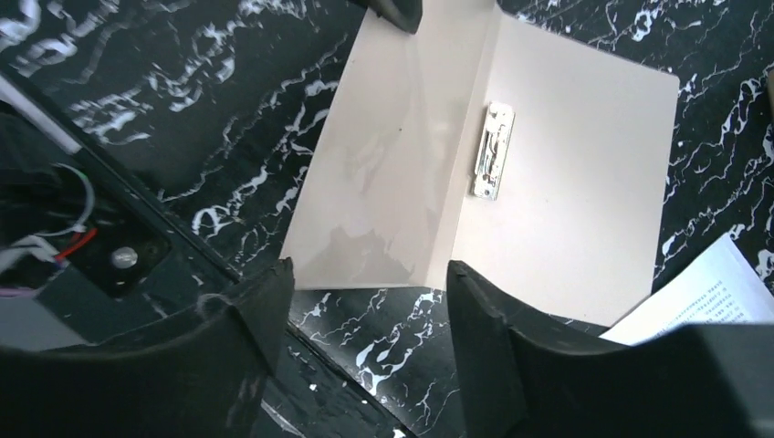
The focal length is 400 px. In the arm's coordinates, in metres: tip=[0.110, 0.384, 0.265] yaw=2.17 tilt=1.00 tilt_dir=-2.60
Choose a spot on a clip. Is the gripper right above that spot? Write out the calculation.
Clip: pixel (498, 123)
Going straight down, the gripper lands at: (352, 272)
Error right in the image ≈ 0.154 m
Error up in the image ≈ 0.156 m
Image right, in the arm's axes = (cos(yaw), sin(yaw)) = (cos(2.17), sin(2.17)) = (-0.564, 0.826)
Image up, in the arm's axes = (-sin(yaw), cos(yaw)) = (-0.826, -0.564)
Move = error right * image right + error up * image up = 0.154 * (-0.564, 0.826) + 0.156 * (-0.826, -0.564) = (-0.216, 0.039) m
Target = tip + move = (0.110, 0.384) + (-0.216, 0.039) = (-0.106, 0.423) m
Length of the move = sqrt((-0.216)^2 + 0.039^2) = 0.219 m
Lined up (within 0.02 m)? 0.219 >= 0.02, so no
